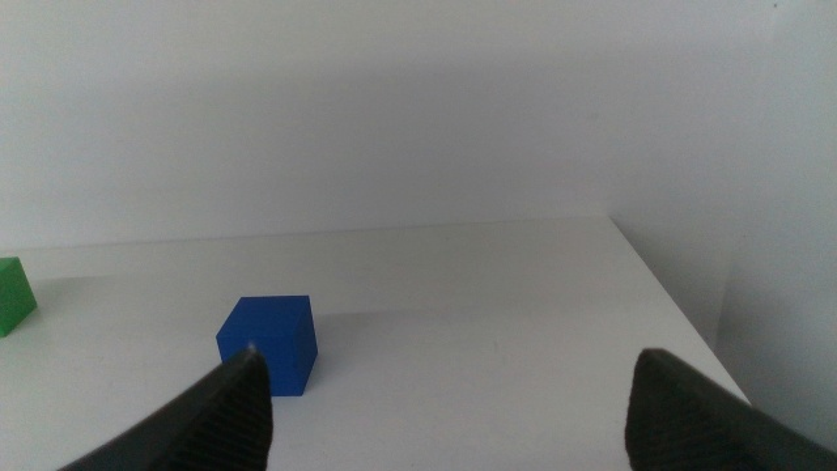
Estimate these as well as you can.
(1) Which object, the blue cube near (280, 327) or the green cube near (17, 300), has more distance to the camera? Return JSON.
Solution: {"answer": "green cube"}
